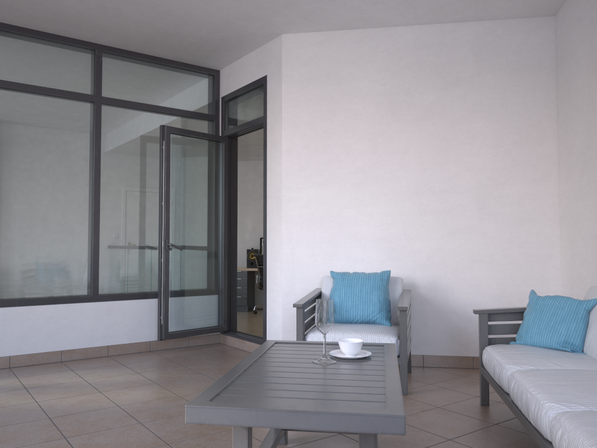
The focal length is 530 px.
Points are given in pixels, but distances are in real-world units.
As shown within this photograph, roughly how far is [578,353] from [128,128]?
420 centimetres

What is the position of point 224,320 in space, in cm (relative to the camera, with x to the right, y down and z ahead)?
(-76, 99, 538)

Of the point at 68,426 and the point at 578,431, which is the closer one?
the point at 578,431

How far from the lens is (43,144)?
4.65 metres

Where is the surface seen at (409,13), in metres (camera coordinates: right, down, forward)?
(0.91, -1.71, 4.31)

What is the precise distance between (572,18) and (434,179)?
5.12 feet

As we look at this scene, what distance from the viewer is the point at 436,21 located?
447cm

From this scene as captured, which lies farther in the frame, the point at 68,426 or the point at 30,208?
the point at 30,208

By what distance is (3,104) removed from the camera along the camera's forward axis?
448 centimetres

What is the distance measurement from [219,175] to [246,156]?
3912 mm

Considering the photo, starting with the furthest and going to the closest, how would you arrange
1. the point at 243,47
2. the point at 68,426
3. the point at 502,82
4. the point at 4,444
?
the point at 243,47 → the point at 502,82 → the point at 68,426 → the point at 4,444

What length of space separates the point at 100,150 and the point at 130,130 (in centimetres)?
37

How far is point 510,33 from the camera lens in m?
4.41

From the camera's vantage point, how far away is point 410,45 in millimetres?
4536

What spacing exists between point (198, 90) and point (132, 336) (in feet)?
8.49

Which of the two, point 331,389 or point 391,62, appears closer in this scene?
point 331,389

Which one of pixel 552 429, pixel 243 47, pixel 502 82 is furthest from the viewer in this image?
pixel 243 47

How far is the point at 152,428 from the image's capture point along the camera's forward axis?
9.54 ft

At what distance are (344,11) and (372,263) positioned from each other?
208cm

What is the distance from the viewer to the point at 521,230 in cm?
433

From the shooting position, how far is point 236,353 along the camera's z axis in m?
4.97

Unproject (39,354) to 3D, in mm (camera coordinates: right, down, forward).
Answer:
(-2213, 1117, 4508)

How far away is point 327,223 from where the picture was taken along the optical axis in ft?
15.0
